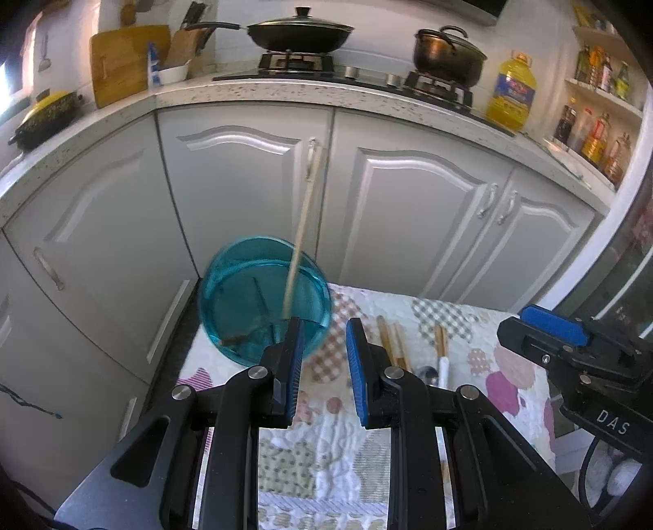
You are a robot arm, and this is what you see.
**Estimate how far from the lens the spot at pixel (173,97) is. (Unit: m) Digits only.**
0.396

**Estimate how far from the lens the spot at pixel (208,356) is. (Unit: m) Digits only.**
0.289

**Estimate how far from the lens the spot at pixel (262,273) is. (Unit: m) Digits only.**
0.262

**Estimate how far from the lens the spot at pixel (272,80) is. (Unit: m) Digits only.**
0.400

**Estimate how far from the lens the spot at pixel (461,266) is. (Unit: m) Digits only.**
0.702

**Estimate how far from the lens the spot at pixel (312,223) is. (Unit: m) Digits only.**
0.662

